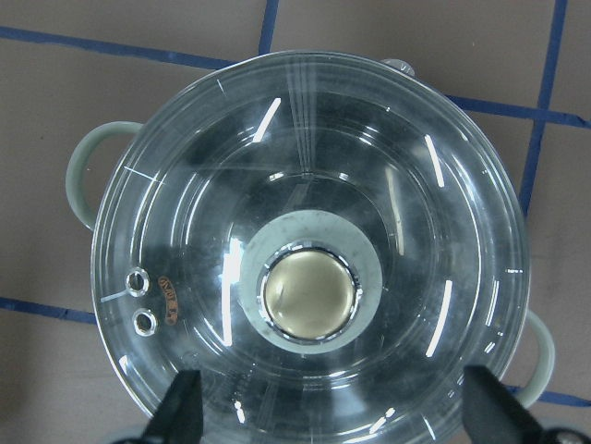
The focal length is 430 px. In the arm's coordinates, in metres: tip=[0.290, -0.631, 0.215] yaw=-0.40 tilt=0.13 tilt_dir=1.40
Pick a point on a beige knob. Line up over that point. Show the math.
Beige knob: at (309, 294)
Where the gripper would land: (326, 356)
Error right in the picture ≈ -0.007 m
Error up in the picture ≈ 0.029 m
Picture right, in the arm's axes = (cos(yaw), sin(yaw)) = (cos(-0.40), sin(-0.40)) = (0.921, -0.389)
Picture up, in the arm's axes = (-sin(yaw), cos(yaw)) = (0.389, 0.921)
Move = error right · picture right + error up · picture up = -0.007 · (0.921, -0.389) + 0.029 · (0.389, 0.921) = (0.005, 0.029) m
New position = tip + move = (0.290, -0.631) + (0.005, 0.029) = (0.295, -0.602) m
Length of the move = √(0.005² + 0.029²) = 0.029 m
Already lined up (within 0.02 m)? 0.029 ≥ 0.02, so no
